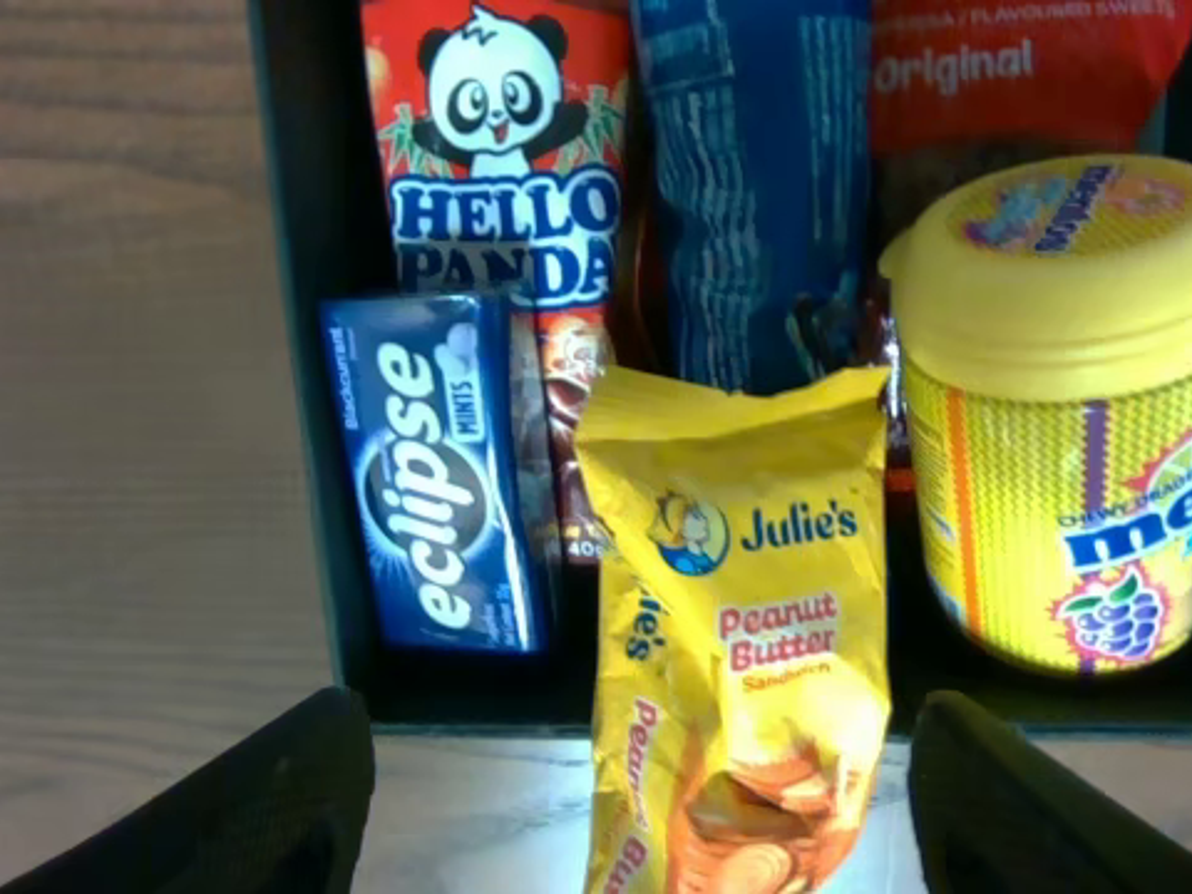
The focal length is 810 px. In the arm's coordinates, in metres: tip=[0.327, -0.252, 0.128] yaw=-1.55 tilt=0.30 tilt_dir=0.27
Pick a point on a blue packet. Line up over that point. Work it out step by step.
Blue packet: at (433, 351)
Going straight down, the gripper lands at: (650, 599)
Error right in the image ≈ -0.041 m
Error up in the image ≈ 0.042 m
Image right, in the arm's axes = (cos(yaw), sin(yaw)) = (cos(-1.55), sin(-1.55)) = (0.021, -1.000)
Image up, in the arm's axes = (-sin(yaw), cos(yaw)) = (1.000, 0.021)
Move = error right · image right + error up · image up = -0.041 · (0.021, -1.000) + 0.042 · (1.000, 0.021) = (0.041, 0.042) m
New position = tip + move = (0.327, -0.252) + (0.041, 0.042) = (0.368, -0.210) m
Distance to move = √(0.041² + 0.042²) = 0.059 m
Lined up before moving (within 0.02 m)? 0.059 ≥ 0.02, so no
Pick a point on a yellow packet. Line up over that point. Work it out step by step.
Yellow packet: at (731, 480)
Going straight down, the gripper lands at: (650, 599)
Error right in the image ≈ 0.013 m
Error up in the image ≈ 0.023 m
Image right, in the arm's axes = (cos(yaw), sin(yaw)) = (cos(-1.55), sin(-1.55)) = (0.021, -1.000)
Image up, in the arm's axes = (-sin(yaw), cos(yaw)) = (1.000, 0.021)
Move = error right · image right + error up · image up = 0.013 · (0.021, -1.000) + 0.023 · (1.000, 0.021) = (0.023, -0.013) m
New position = tip + move = (0.327, -0.252) + (0.023, -0.013) = (0.350, -0.265) m
Distance to move = √(0.023² + (-0.013)²) = 0.026 m
Lined up before moving (within 0.02 m)? 0.026 ≥ 0.02, so no
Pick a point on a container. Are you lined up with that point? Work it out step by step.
Container: at (1071, 274)
Going straight down, the gripper lands at: (650, 599)
Error right in the image ≈ 0.063 m
Error up in the image ≈ 0.056 m
Image right, in the arm's axes = (cos(yaw), sin(yaw)) = (cos(-1.55), sin(-1.55)) = (0.021, -1.000)
Image up, in the arm's axes = (-sin(yaw), cos(yaw)) = (1.000, 0.021)
Move = error right · image right + error up · image up = 0.063 · (0.021, -1.000) + 0.056 · (1.000, 0.021) = (0.057, -0.062) m
New position = tip + move = (0.327, -0.252) + (0.057, -0.062) = (0.384, -0.314) m
Distance to move = √(0.057² + (-0.062)²) = 0.084 m
Lined up (within 0.02 m)? 0.084 ≥ 0.02, so no
